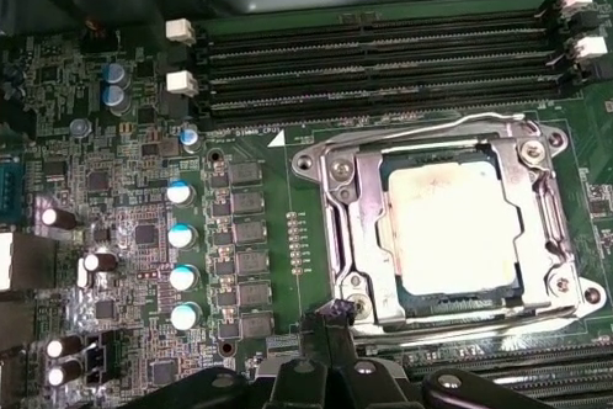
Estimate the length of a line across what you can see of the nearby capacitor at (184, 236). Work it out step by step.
Actual size ≈ 1.0 cm
Opposite edges: (168, 236), (198, 236)
Size in the image = 198 − 168 = 30 px
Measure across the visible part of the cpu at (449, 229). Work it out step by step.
Actual size ≈ 4.4 cm
Opposite edges: (446, 163), (453, 292)
Size in the image = √((453 − 446)² + (292 − 163)²) = 129 px
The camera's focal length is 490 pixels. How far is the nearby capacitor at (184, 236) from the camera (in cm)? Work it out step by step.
Depth = focal length × actual size ÷ size in the image = 490 × 1.0 ÷ 30 = 16.3 cm
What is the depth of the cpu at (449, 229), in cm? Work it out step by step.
Depth = focal length × actual size ÷ size in the image = 490 × 4.4 ÷ 129 = 16.7 cm
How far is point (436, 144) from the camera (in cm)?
17.8
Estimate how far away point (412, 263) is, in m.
0.17
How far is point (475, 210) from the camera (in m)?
0.17
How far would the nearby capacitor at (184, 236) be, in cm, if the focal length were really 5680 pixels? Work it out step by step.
Depth = focal length × actual size ÷ size in the image = 5680 × 1.0 ÷ 30 = 189.3 cm
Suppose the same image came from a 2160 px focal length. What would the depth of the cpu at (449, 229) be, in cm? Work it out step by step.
Depth = focal length × actual size ÷ size in the image = 2160 × 4.4 ÷ 129 = 73.7 cm
